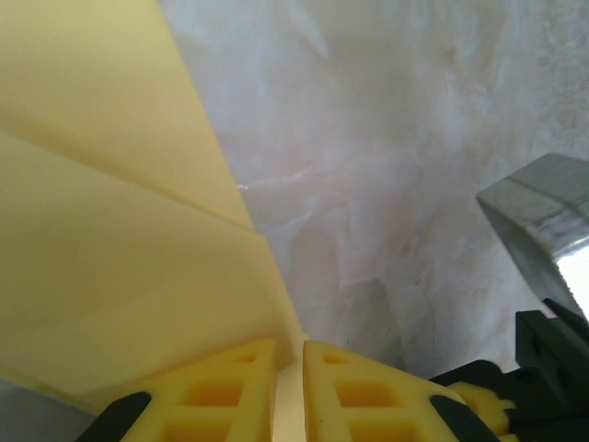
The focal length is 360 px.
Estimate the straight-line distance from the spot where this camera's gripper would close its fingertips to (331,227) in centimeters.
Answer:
4.2

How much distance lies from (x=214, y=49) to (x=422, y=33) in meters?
0.099

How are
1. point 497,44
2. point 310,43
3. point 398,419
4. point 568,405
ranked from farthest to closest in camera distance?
point 497,44 > point 310,43 > point 568,405 > point 398,419

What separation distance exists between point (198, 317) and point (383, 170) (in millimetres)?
84

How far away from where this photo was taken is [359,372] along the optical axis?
0.072m

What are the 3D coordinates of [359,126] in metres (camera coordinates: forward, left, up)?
(0.123, -0.024, 0.033)

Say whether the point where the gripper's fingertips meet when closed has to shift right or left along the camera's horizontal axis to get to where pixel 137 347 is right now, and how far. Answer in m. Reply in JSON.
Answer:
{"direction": "left", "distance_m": 0.033}

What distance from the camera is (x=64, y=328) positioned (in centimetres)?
6.8

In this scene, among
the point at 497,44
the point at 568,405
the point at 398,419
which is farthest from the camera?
the point at 497,44

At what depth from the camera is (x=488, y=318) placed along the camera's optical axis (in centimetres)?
19.6

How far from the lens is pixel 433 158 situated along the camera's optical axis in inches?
6.04

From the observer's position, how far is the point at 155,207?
0.259ft

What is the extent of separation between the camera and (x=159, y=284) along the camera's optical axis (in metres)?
0.080

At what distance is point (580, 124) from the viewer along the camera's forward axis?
0.993 ft

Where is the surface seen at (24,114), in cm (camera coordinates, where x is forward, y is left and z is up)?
(6.4, 4.7, 2.0)

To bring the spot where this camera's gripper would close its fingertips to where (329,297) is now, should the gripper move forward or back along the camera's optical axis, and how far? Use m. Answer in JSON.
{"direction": "forward", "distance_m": 0.023}

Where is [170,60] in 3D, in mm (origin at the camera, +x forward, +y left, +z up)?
(81, 26, 37)

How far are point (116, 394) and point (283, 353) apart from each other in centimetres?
4.5

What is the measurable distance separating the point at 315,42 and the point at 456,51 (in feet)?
0.296

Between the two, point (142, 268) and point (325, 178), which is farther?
point (325, 178)

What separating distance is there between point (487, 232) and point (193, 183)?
0.546 ft

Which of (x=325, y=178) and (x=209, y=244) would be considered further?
(x=325, y=178)

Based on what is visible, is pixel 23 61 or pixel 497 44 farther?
pixel 497 44

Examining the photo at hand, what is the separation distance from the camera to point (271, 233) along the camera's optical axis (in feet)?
0.331

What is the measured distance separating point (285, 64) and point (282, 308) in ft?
0.226

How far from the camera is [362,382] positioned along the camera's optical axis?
70mm

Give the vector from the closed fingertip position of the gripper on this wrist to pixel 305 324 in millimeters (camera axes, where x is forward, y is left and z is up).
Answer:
(17, -4, 4)
